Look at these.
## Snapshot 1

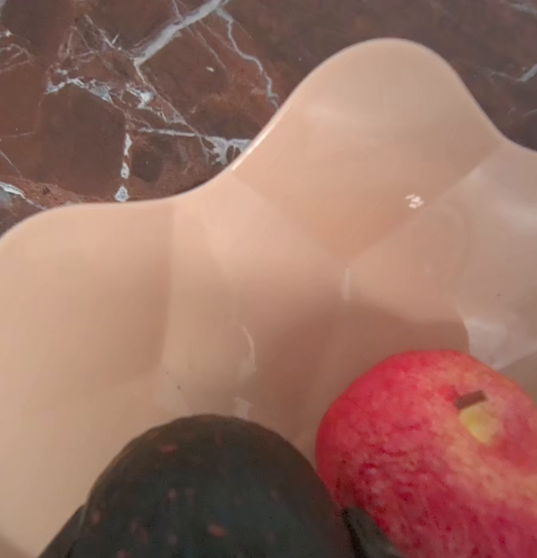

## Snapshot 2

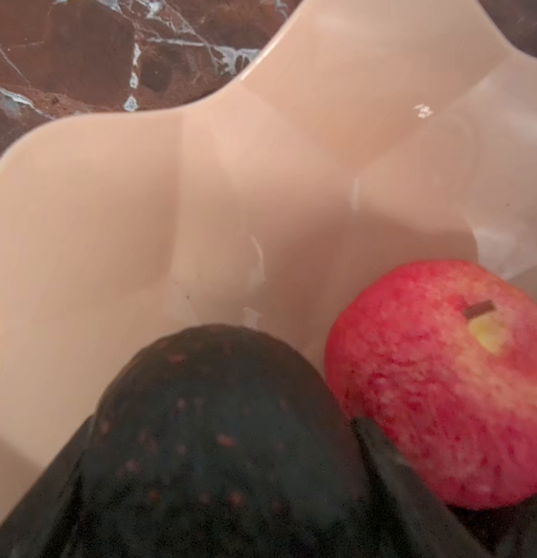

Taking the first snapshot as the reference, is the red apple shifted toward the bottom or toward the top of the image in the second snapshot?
Toward the top
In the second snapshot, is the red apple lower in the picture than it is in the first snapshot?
No
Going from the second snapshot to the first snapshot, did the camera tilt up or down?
Up
